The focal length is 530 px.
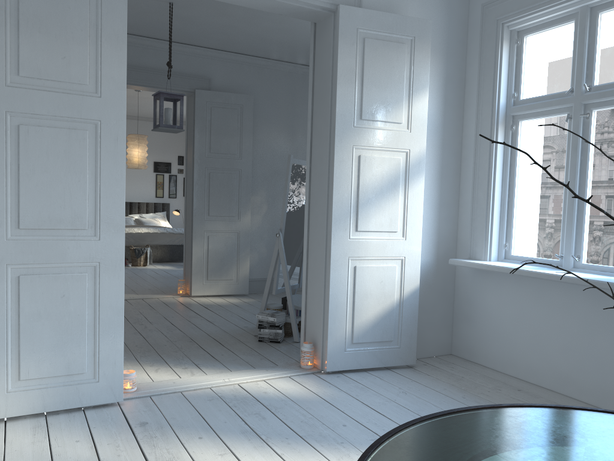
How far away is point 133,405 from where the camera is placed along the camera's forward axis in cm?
284

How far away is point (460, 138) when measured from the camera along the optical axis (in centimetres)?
395

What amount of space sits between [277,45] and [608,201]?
3.89 metres

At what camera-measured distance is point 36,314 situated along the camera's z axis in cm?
260

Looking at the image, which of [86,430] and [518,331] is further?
[518,331]

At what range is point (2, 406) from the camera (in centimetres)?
256

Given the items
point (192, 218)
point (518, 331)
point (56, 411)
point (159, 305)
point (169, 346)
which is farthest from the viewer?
point (192, 218)

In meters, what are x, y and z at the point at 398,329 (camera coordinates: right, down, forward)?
(0.62, 0.61, 3.62)

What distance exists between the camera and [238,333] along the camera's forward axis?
449 centimetres

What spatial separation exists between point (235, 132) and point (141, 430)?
13.7ft

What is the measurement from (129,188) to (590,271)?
9715 millimetres

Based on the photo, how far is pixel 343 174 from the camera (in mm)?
3396

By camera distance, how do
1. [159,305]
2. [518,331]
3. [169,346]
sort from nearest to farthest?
[518,331] < [169,346] < [159,305]

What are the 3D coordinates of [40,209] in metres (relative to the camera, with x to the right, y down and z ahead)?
(-1.29, -0.15, 2.58)

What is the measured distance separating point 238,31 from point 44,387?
156 inches

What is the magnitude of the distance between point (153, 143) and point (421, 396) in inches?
375

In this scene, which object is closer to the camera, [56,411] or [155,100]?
[56,411]

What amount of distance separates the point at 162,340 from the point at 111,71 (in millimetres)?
2216

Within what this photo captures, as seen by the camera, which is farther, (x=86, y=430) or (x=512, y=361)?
(x=512, y=361)

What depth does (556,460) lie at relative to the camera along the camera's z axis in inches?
50.6

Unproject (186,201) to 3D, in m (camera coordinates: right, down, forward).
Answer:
(-1.42, -0.45, 6.26)

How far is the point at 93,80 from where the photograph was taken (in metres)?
2.66

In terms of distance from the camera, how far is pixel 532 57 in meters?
3.52
